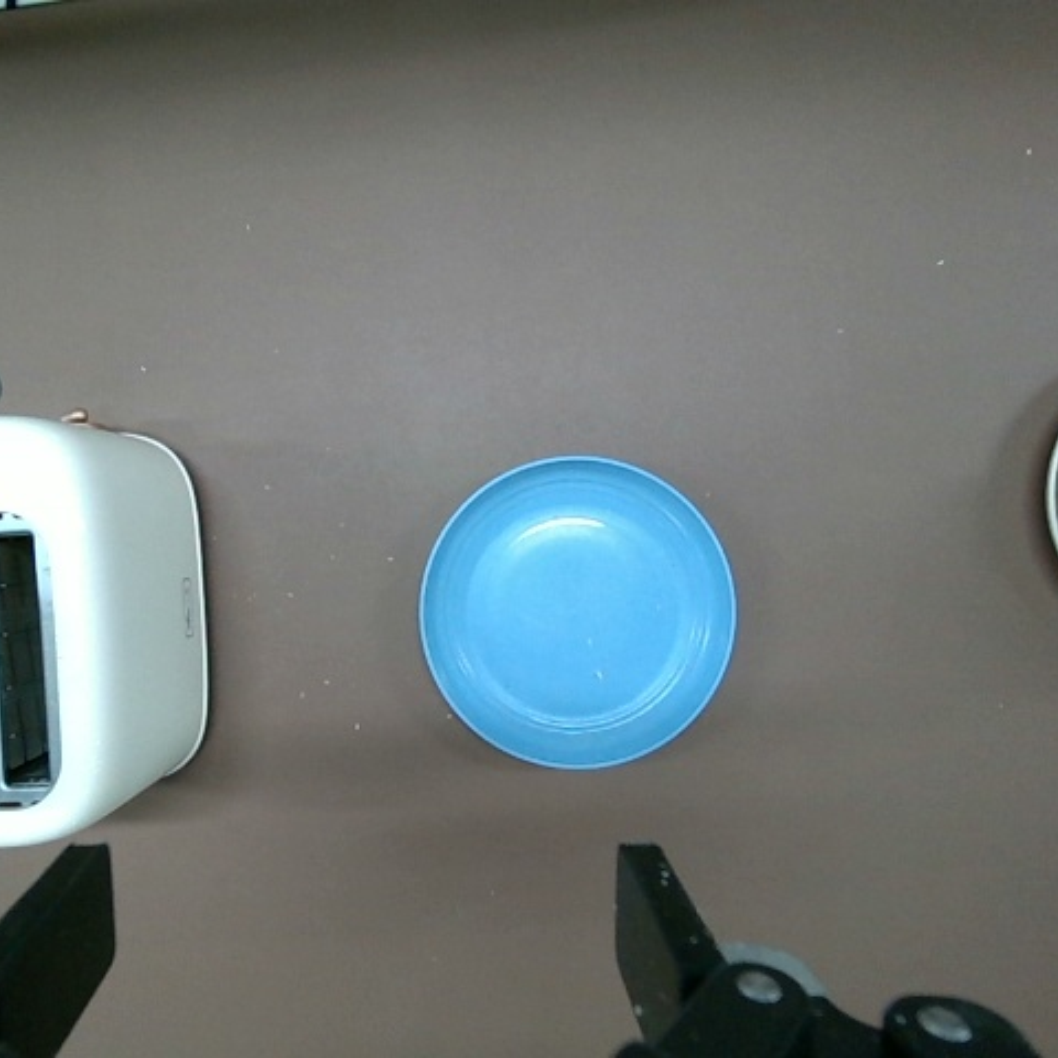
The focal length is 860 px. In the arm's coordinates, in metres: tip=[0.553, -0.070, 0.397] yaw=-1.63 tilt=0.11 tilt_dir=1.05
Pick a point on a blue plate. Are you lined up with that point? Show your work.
Blue plate: at (580, 609)
Going straight down, the gripper lands at: (467, 608)
Offset right in the image ≈ 0.073 m
Offset up in the image ≈ -0.002 m
Image right, in the arm's axes = (cos(yaw), sin(yaw)) = (cos(-1.63), sin(-1.63)) = (-0.059, -0.998)
Image up, in the arm's axes = (-sin(yaw), cos(yaw)) = (0.998, -0.059)
Move = offset right × image right + offset up × image up = 0.073 × (-0.059, -0.998) + (-0.002) × (0.998, -0.059) = (-0.006, -0.073) m
Goal = tip + move = (0.553, -0.070) + (-0.006, -0.073) = (0.547, -0.143) m
Length of the move = √((-0.006)² + (-0.073)²) = 0.073 m
Lined up (within 0.02 m)? 0.073 ≥ 0.02, so no
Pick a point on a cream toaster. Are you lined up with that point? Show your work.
Cream toaster: at (117, 598)
Going straight down, the gripper lands at: (467, 608)
Offset right in the image ≈ -0.178 m
Offset up in the image ≈ 0.022 m
Image right, in the arm's axes = (cos(yaw), sin(yaw)) = (cos(-1.63), sin(-1.63)) = (-0.059, -0.998)
Image up, in the arm's axes = (-sin(yaw), cos(yaw)) = (0.998, -0.059)
Move = offset right × image right + offset up × image up = -0.178 × (-0.059, -0.998) + 0.022 × (0.998, -0.059) = (0.032, 0.176) m
Goal = tip + move = (0.553, -0.070) + (0.032, 0.176) = (0.585, 0.106) m
Length of the move = √(0.032² + 0.176²) = 0.179 m
Lined up (within 0.02 m)? 0.179 ≥ 0.02, so no
